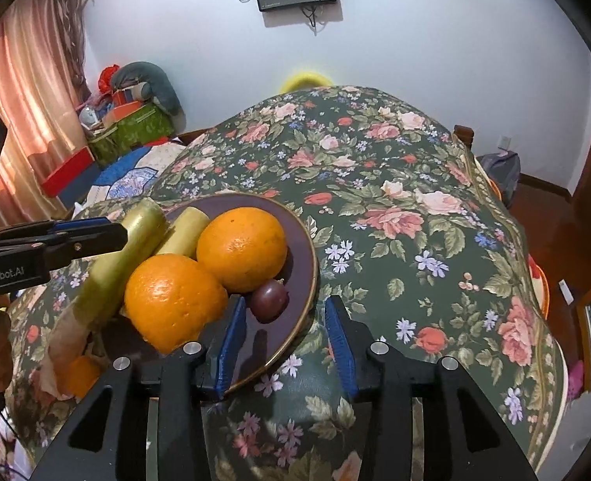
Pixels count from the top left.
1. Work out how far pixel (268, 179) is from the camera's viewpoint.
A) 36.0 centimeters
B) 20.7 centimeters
A
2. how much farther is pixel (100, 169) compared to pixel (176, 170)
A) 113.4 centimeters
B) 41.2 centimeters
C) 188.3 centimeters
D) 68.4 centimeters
B
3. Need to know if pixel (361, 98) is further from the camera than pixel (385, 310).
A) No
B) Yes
B
